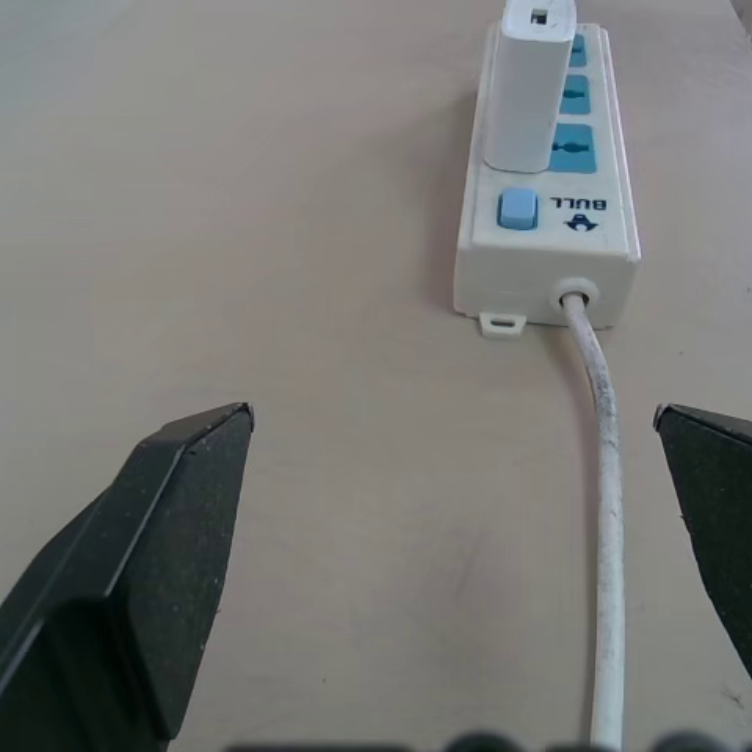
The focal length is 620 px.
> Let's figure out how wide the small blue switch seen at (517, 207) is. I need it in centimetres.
1.2 cm
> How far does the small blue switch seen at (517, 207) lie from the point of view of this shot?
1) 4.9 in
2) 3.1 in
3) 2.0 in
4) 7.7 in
4
